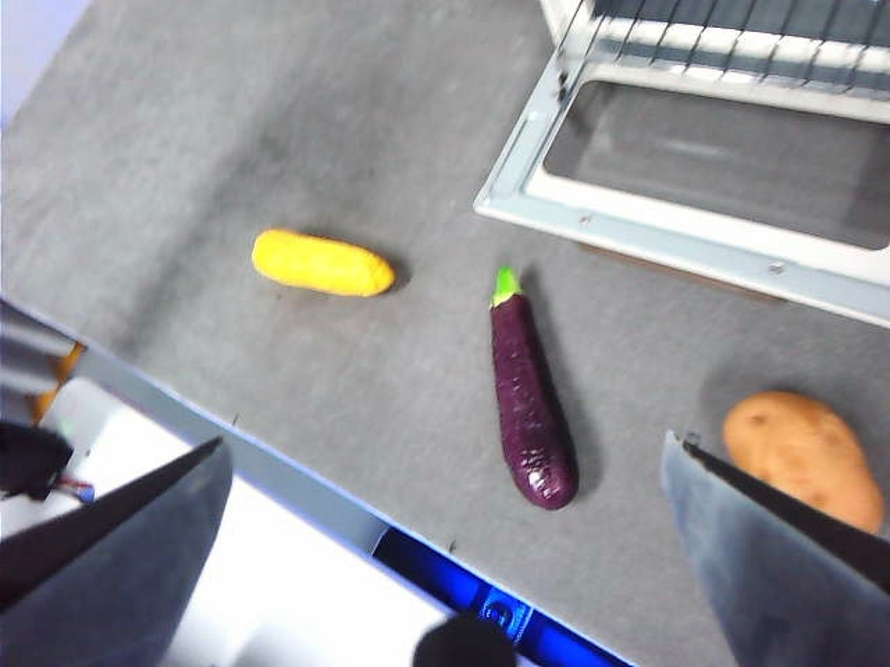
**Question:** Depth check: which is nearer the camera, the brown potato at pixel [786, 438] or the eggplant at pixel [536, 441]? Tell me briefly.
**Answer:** The brown potato is in front.

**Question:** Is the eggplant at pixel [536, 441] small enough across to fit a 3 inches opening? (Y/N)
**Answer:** Y.

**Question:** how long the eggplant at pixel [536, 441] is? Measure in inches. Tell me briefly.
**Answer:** Probably 6 inches.

